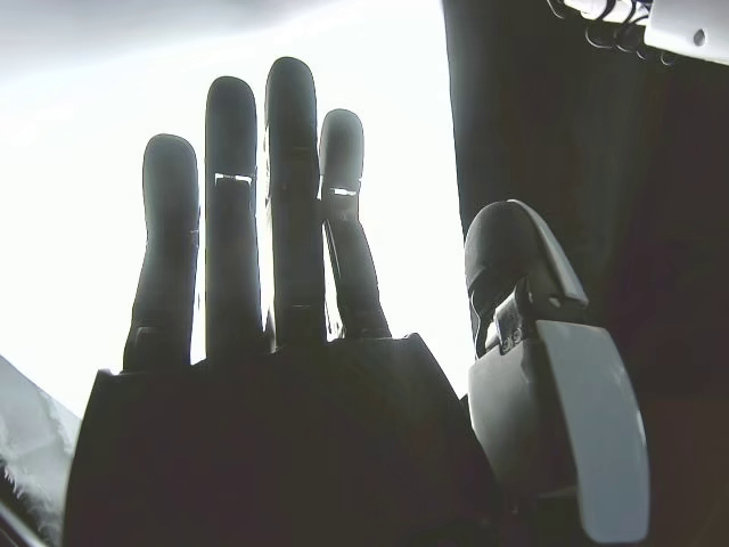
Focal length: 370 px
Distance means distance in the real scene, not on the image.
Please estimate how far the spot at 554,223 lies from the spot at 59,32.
Estimated: 31.3 inches.
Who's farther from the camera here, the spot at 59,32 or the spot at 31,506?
Farther: the spot at 31,506
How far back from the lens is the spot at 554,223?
29.5 inches.
